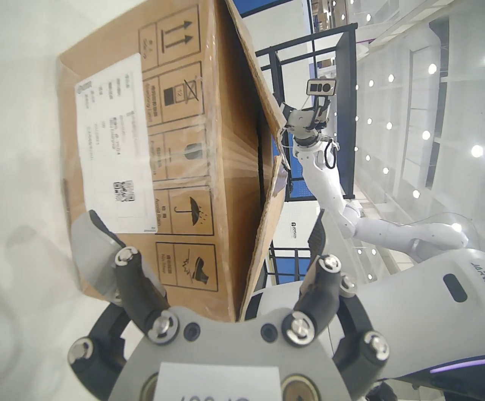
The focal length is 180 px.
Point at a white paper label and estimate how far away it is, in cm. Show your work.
Position in the image: (110, 103)
Edges: (106, 68), (122, 232)
Apparent span = √((122 − 106)² + (232 − 68)²) = 165 px
Real span ≈ 13.6 cm
Depth = focal length × real span ÷ apparent span = 180 × 13.6 ÷ 165 = 14.8 cm
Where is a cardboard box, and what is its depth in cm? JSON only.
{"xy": [213, 116], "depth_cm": 12.0}
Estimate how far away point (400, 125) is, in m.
5.152
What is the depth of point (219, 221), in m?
0.132
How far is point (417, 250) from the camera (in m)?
0.501
